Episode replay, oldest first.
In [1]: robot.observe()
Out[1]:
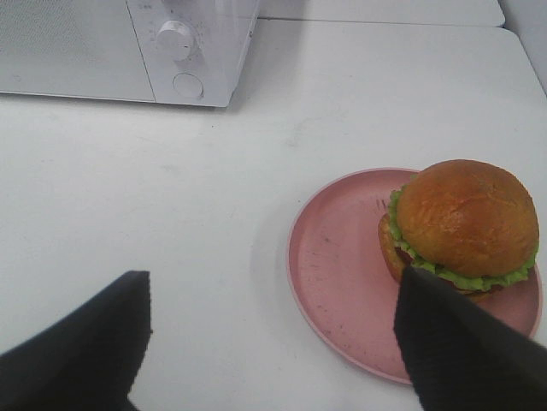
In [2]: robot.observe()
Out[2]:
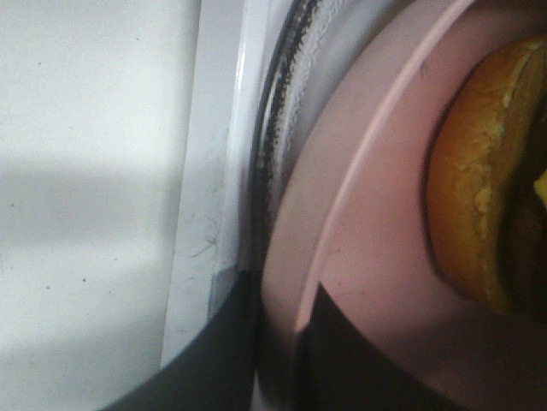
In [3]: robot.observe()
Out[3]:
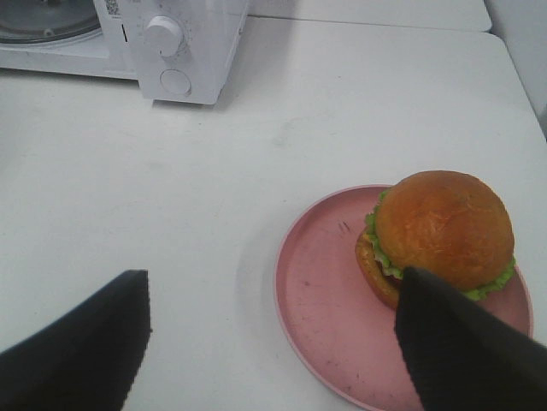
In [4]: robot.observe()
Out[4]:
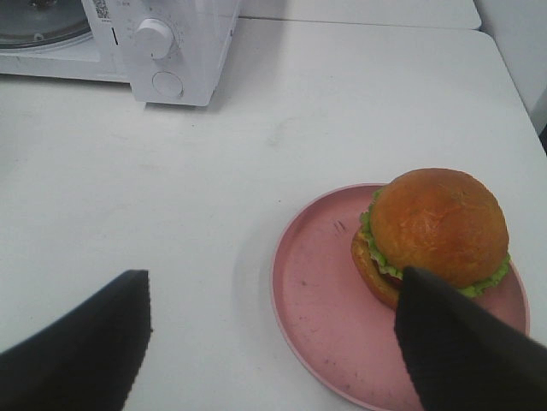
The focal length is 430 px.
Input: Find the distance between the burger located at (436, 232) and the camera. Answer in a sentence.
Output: From the look of it, the burger located at (436, 232) is 31.0 cm from the camera.
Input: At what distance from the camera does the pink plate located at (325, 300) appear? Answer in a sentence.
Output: Along the camera's viewing axis, the pink plate located at (325, 300) is 37.2 cm out.
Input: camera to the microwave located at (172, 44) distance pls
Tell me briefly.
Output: The microwave located at (172, 44) sits 45.4 cm from the camera.
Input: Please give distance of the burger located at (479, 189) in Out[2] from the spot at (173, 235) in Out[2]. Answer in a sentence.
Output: The burger located at (479, 189) in Out[2] and the spot at (173, 235) in Out[2] are 11.2 cm apart.
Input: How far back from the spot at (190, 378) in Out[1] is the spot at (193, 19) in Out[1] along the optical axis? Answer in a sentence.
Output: The distance from the camera to the spot at (193, 19) in Out[1] exceeds that to the spot at (190, 378) in Out[1] by 9.9 cm.
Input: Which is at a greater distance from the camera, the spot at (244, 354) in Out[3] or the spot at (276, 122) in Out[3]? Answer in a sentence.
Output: Of the spot at (244, 354) in Out[3] and the spot at (276, 122) in Out[3], the camera is farther from the spot at (276, 122) in Out[3].
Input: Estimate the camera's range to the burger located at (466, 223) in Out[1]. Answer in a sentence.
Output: The camera is separated from the burger located at (466, 223) in Out[1] by 31.4 cm.
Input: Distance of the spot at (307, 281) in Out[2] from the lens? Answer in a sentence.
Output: The distance between the camera and the spot at (307, 281) in Out[2] comes out to 8.7 cm.
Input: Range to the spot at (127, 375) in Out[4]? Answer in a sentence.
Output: Seen from the camera, the spot at (127, 375) in Out[4] lies at a depth of 10.3 cm.
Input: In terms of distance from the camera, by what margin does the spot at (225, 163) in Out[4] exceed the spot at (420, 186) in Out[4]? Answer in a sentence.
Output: Seen from the camera, the spot at (225, 163) in Out[4] lies further off than the spot at (420, 186) in Out[4] by about 15.3 cm.
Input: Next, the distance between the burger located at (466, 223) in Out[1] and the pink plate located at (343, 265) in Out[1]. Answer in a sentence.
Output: Between the burger located at (466, 223) in Out[1] and the pink plate located at (343, 265) in Out[1], the distance is 12.5 cm.
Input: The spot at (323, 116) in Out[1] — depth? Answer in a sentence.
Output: The spot at (323, 116) in Out[1] is at a depth of 53.9 cm.
